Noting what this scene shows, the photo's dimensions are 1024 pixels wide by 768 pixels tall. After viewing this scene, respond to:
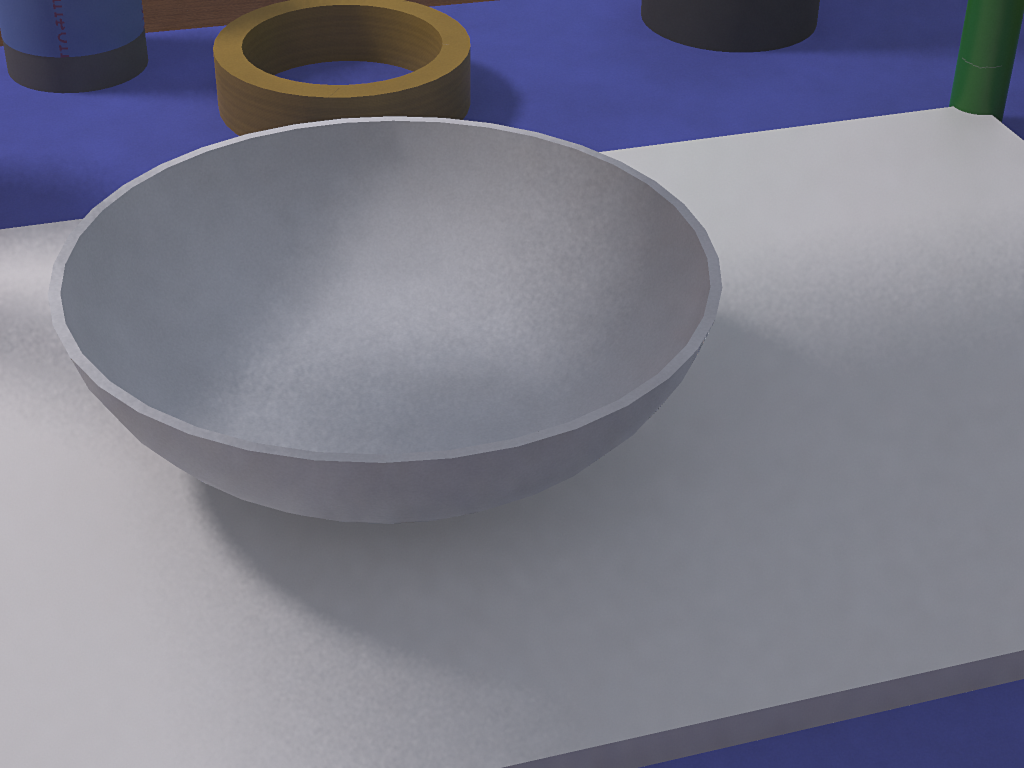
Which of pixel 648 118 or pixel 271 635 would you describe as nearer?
pixel 271 635

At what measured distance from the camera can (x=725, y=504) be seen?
0.427 metres

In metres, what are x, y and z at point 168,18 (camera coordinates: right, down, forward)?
(-0.466, -0.496, 2.253)

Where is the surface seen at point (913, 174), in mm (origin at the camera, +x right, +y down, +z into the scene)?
(140, -73, 580)

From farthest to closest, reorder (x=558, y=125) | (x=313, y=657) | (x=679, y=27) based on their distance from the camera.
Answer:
(x=679, y=27), (x=558, y=125), (x=313, y=657)

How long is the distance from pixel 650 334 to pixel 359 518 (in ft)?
0.347

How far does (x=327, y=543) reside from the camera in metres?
0.412

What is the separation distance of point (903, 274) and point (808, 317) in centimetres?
4.3

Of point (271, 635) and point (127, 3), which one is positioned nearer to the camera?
point (271, 635)

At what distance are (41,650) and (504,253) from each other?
184mm

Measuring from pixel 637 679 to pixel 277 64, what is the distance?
368 mm

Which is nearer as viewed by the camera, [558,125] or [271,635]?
[271,635]

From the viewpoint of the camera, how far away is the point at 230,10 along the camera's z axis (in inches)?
89.73

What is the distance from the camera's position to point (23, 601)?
0.393m

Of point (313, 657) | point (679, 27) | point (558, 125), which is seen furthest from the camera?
point (679, 27)

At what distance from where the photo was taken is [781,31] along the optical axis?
2.258ft

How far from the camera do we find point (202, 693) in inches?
14.52

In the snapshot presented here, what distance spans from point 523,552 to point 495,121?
10.36 inches

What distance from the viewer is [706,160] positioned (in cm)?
58.6

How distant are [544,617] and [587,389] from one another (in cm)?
8.2

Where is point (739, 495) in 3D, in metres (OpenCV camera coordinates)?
(0.059, 0.029, 0.430)

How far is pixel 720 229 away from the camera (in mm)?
545

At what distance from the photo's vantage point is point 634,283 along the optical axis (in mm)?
464
